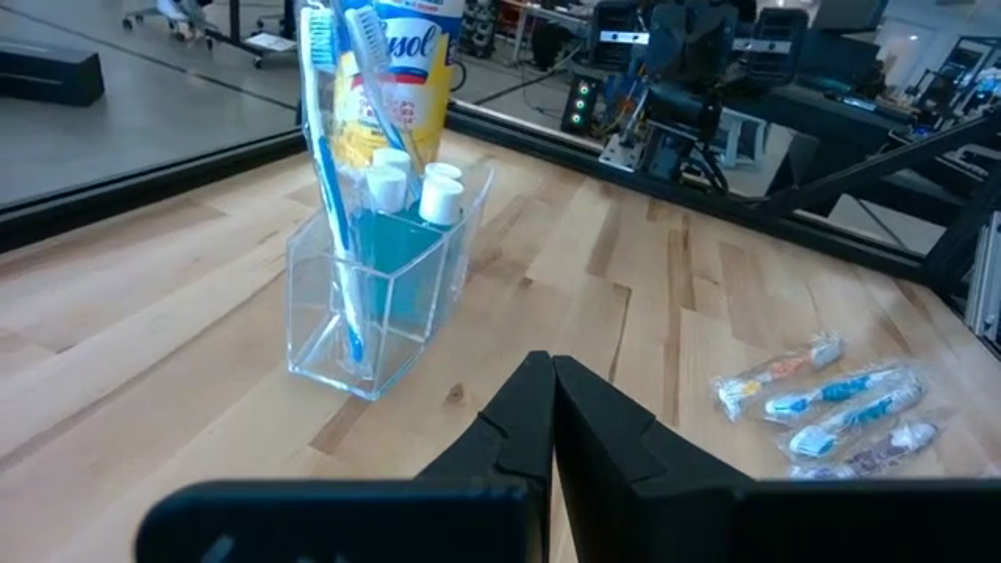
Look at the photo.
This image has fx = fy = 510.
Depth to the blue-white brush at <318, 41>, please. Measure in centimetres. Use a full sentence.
The blue-white brush at <318, 41> appears at a camera distance of 25.1 cm.
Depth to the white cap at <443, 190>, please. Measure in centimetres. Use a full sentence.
The white cap at <443, 190> appears at a camera distance of 28.1 cm.
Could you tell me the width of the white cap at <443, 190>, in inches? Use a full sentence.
The width across the white cap at <443, 190> works out to 0.9 in.
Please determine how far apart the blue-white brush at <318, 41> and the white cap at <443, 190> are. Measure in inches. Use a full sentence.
A straight line from the blue-white brush at <318, 41> to the white cap at <443, 190> would be 3.8 in long.
